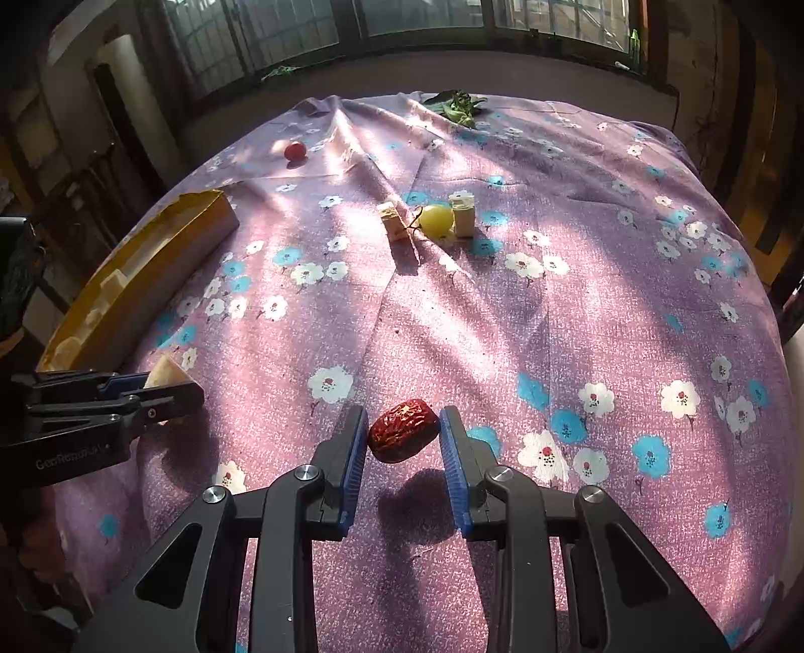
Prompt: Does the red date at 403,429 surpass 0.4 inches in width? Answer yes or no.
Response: yes

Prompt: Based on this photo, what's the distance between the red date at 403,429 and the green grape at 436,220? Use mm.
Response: 151 millimetres

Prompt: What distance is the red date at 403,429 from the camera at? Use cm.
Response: 11.2 centimetres

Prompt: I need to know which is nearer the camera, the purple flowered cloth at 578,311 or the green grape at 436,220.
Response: the purple flowered cloth

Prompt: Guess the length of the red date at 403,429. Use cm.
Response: 2.9 centimetres

